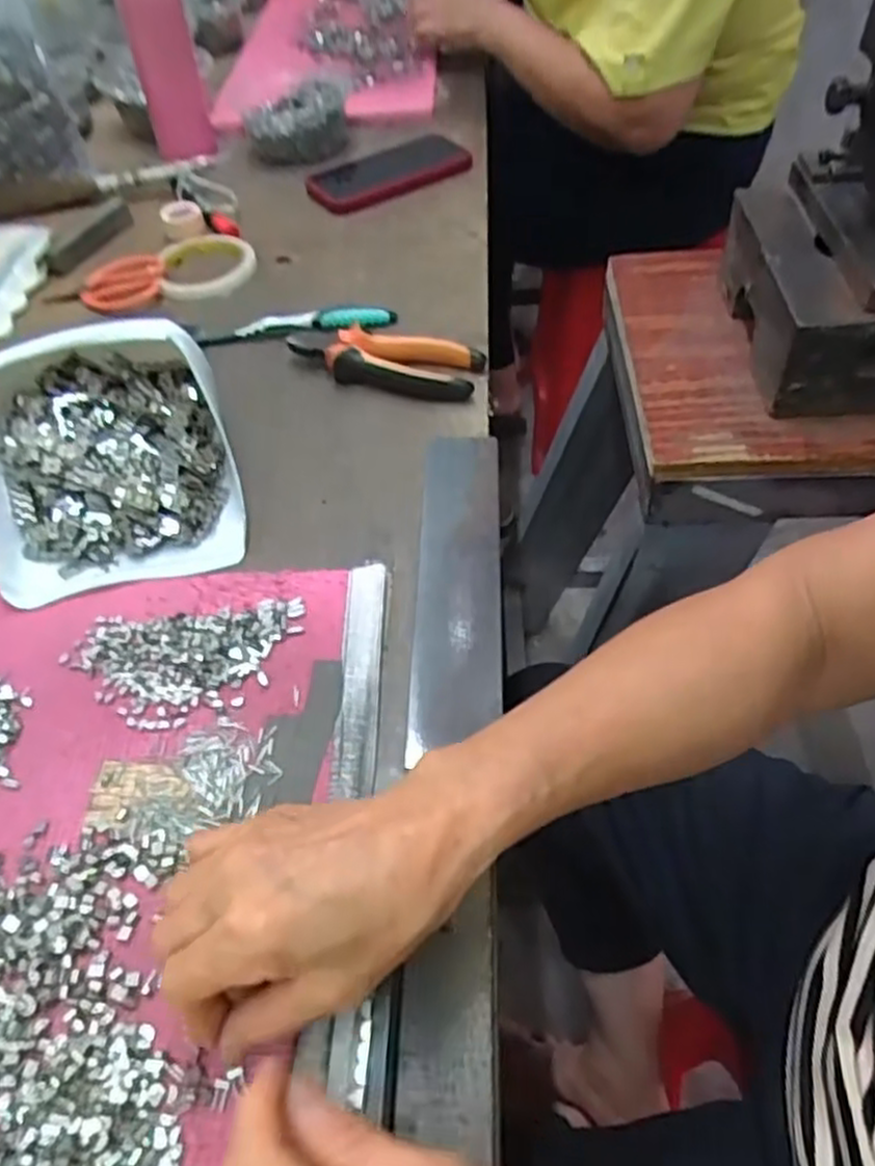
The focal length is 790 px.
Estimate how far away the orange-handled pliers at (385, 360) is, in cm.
60.2
